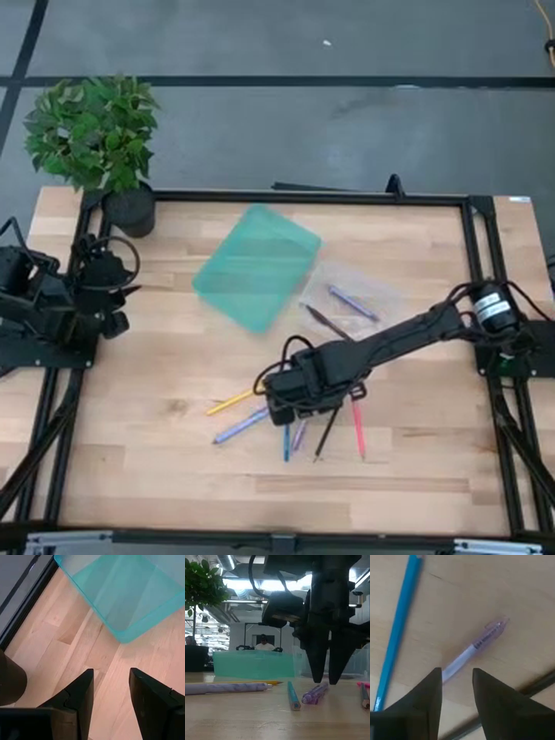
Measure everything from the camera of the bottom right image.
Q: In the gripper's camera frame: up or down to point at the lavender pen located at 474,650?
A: up
